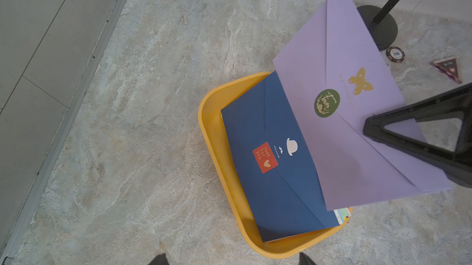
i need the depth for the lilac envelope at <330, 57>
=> 21 centimetres.
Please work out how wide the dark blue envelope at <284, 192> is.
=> 12 centimetres.
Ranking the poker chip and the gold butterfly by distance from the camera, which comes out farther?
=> The poker chip.
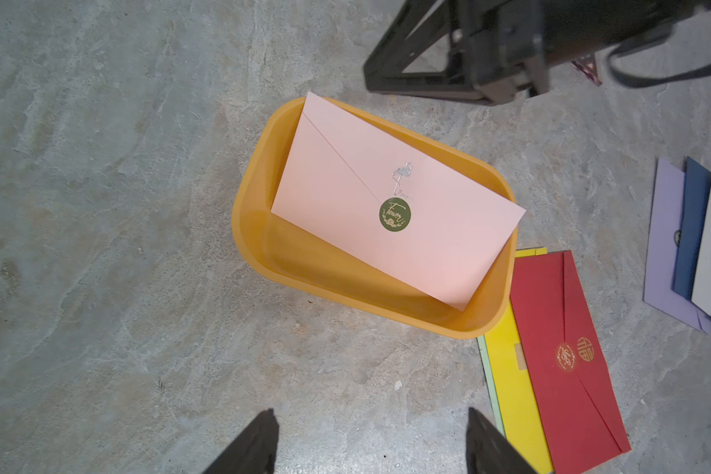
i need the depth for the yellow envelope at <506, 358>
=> 30 centimetres.
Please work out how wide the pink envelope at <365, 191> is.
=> 11 centimetres.
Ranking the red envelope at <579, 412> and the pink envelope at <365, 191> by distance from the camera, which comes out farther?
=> The red envelope.
